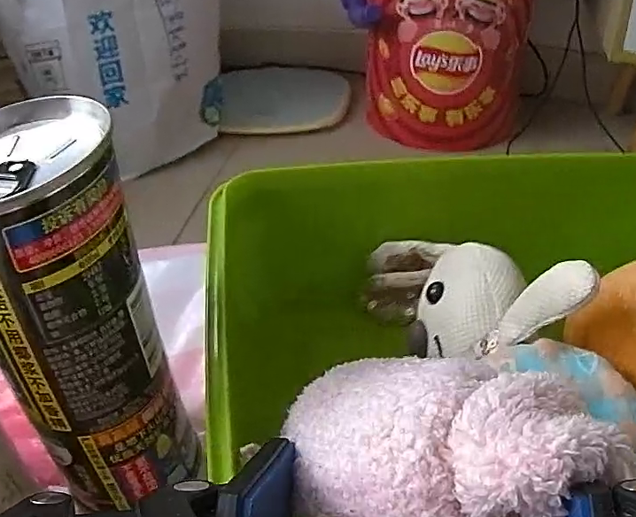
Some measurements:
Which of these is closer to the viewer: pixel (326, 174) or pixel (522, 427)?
That's pixel (522, 427).
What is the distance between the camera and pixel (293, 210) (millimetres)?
Close to 259 mm.
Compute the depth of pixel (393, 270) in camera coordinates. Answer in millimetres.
About 267 mm from the camera.
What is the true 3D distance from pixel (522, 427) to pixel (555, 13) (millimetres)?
Approximately 1044 mm.
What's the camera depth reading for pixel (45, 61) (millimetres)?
Its depth is about 874 mm.
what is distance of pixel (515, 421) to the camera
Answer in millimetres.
It's 117 mm away.
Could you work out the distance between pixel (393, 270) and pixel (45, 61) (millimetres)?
I get 799 mm.
